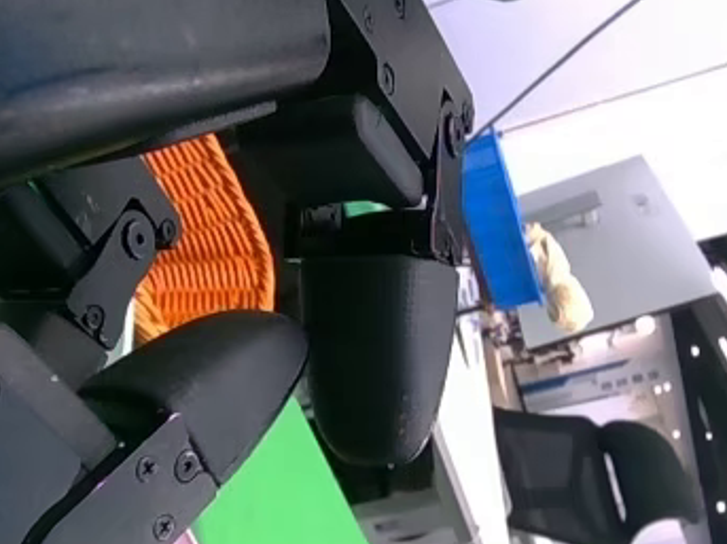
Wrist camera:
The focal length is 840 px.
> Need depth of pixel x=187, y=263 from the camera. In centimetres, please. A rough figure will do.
about 56 cm
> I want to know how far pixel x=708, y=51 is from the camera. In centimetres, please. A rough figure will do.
about 180 cm
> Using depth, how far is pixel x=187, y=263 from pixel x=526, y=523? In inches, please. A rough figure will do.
about 60 in
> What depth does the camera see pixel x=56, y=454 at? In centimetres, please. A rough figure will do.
about 9 cm
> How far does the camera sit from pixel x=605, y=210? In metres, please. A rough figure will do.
about 1.56 m
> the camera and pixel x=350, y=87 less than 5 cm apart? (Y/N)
N
